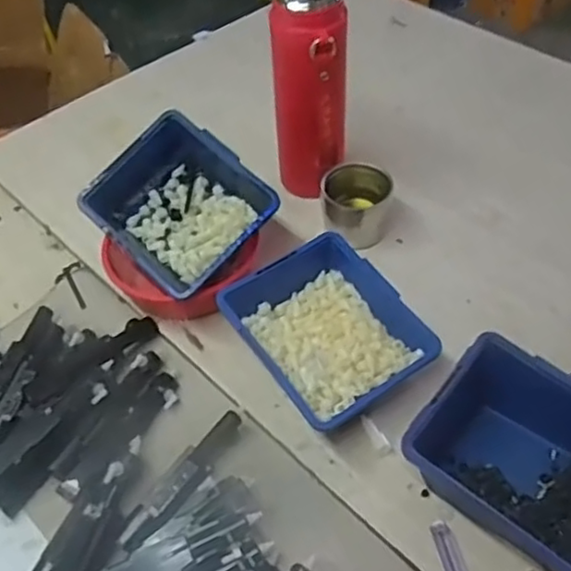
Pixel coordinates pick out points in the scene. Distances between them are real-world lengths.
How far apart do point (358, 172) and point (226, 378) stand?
8.90 inches

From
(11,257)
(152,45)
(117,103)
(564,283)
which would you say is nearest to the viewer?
(564,283)

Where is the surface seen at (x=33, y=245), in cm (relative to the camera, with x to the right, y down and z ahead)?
(-24.9, -4.0, 65.7)

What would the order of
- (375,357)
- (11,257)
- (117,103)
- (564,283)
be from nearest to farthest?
(375,357) < (564,283) < (11,257) < (117,103)

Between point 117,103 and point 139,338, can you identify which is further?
point 117,103

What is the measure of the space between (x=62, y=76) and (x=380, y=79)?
47.6 centimetres

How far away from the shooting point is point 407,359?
0.502 meters

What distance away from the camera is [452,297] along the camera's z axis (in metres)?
0.577

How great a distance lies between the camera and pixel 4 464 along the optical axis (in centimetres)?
47.4

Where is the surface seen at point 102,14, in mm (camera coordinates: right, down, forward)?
(-589, -871, 2148)

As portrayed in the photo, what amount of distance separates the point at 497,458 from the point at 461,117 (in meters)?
0.408

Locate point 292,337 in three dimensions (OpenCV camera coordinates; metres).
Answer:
(0.006, 0.041, 0.517)

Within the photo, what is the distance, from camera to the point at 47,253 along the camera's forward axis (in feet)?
2.123

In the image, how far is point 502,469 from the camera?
18.39 inches

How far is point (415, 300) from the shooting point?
0.580m

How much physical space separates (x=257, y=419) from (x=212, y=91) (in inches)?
16.61

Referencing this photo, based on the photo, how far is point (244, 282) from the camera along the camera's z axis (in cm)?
51.6

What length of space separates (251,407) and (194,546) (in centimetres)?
13.4

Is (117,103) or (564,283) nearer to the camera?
(564,283)

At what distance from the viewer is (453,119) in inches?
28.90

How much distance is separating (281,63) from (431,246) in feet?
0.695

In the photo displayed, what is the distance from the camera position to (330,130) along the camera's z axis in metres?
0.584

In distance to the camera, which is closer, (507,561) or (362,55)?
(507,561)
